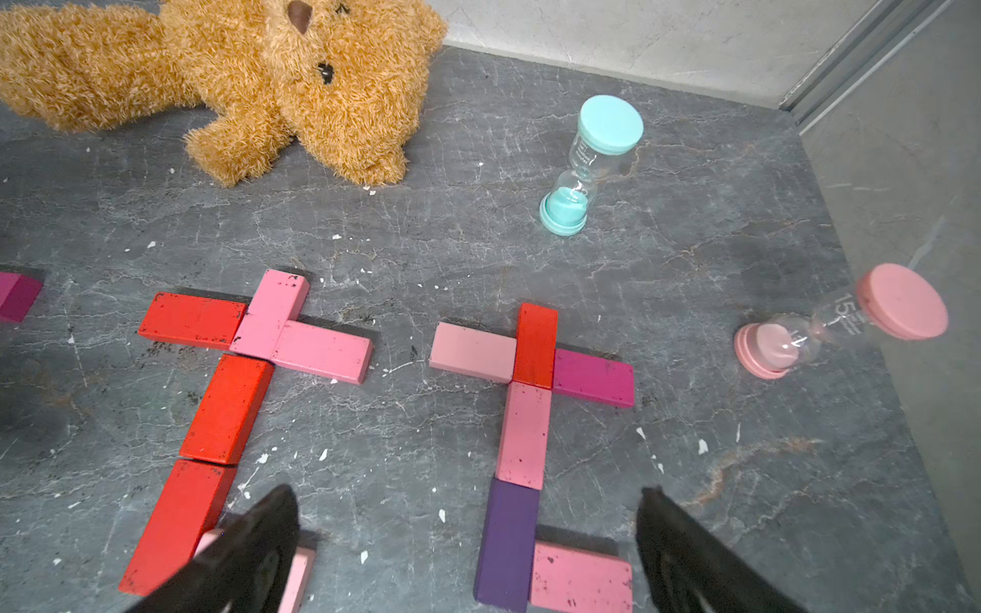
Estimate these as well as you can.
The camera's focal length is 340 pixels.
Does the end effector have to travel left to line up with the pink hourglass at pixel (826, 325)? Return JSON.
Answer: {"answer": false}
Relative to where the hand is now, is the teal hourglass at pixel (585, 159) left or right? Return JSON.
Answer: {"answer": "right"}
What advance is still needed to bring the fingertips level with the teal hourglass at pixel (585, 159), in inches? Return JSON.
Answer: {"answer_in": 7.9}
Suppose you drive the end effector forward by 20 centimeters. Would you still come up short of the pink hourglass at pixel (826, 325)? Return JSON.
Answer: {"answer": false}
